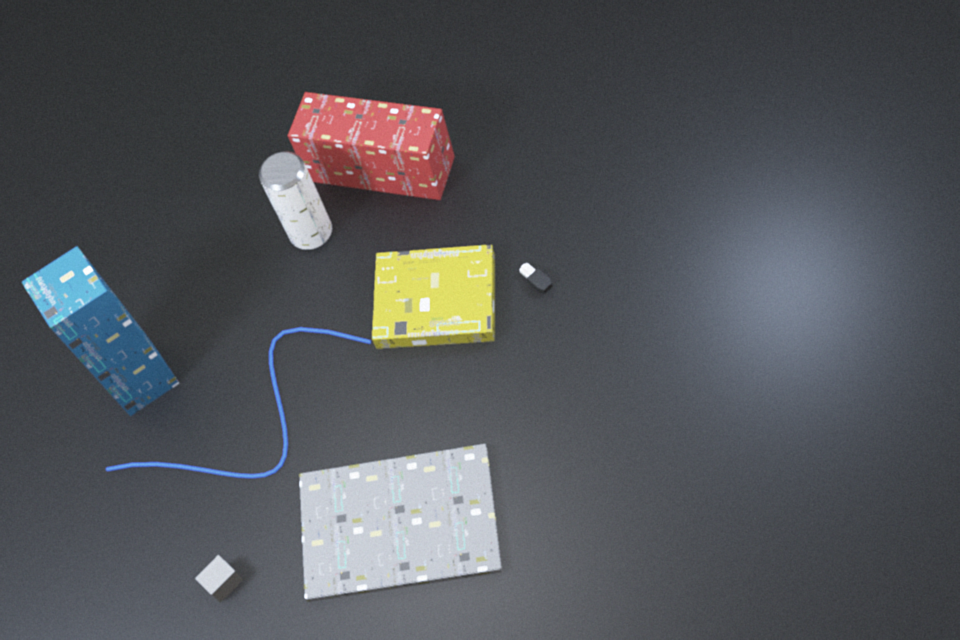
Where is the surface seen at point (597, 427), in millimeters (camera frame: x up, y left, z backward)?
(-116, -126, -1414)

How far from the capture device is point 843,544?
1.31m

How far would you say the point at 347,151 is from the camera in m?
1.54

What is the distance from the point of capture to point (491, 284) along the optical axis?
1.49 m

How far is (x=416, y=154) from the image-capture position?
4.956 feet

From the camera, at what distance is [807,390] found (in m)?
1.40

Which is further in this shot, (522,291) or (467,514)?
(522,291)

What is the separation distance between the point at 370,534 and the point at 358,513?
2.8 centimetres

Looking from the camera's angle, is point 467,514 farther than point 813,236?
No

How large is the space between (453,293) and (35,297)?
450 millimetres

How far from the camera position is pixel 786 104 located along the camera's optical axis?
1.58m

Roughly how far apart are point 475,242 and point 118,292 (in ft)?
1.44

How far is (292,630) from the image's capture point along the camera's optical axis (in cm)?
135.5

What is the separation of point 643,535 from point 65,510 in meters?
0.64

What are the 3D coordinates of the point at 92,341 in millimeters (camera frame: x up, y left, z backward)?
(-22, 404, -1372)

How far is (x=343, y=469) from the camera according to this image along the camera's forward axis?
1421mm

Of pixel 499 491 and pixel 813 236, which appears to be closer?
pixel 499 491
